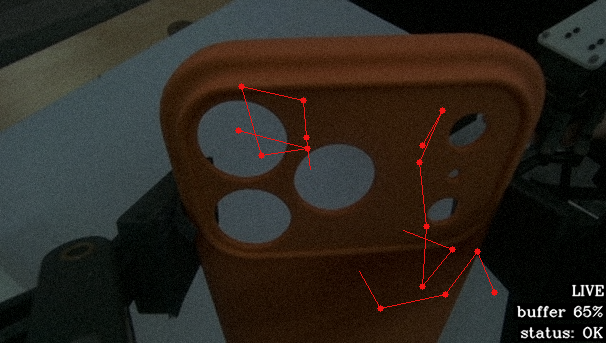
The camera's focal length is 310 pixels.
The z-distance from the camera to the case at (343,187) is 13.3 in.
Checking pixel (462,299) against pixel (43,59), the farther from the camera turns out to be pixel (43,59).
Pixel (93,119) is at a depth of 12.7 in.
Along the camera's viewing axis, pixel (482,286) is 12.0 in out.
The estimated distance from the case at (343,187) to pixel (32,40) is 61.6 in.
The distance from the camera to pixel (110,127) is 12.6 in.
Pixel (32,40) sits 49.3 in from the camera.
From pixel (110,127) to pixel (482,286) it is 16.2 in.
